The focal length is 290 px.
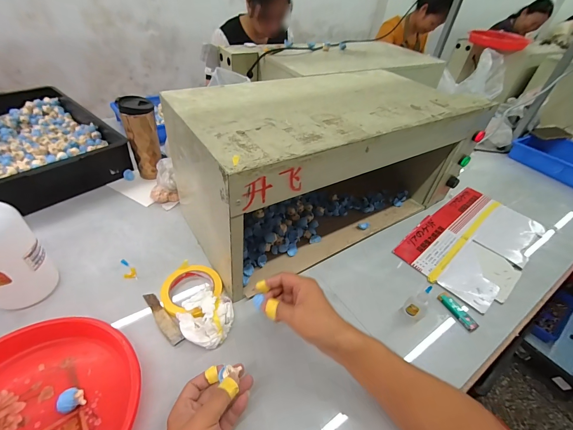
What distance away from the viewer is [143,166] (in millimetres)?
742

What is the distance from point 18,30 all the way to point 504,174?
2356 millimetres

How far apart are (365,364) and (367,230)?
1.129 feet

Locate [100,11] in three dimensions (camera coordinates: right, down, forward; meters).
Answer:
(-1.048, -1.149, 1.617)

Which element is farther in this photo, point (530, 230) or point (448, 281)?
point (530, 230)

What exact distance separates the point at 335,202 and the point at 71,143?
68.4cm

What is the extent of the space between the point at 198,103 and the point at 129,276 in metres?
0.343

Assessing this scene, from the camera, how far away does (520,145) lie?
1029 mm

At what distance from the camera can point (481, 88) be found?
37.96 inches

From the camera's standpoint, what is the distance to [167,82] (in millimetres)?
2001

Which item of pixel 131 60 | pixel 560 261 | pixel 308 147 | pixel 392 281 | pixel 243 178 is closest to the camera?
pixel 243 178

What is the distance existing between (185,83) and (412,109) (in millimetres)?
1915

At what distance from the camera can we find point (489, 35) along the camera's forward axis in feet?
3.850

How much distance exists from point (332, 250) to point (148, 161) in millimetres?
512

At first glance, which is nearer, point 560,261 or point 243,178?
point 243,178

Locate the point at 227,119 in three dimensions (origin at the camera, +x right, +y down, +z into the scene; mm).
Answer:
(-92, -149, 448)

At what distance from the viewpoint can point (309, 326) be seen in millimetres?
396

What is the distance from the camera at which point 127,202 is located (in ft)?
2.255

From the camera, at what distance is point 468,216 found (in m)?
0.751

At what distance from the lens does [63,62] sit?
64.33 inches

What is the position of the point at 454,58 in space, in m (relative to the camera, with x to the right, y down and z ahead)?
(0.762, -0.707, 1.300)

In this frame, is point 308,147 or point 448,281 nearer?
point 308,147

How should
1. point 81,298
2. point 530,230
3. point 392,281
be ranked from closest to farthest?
point 81,298 → point 392,281 → point 530,230
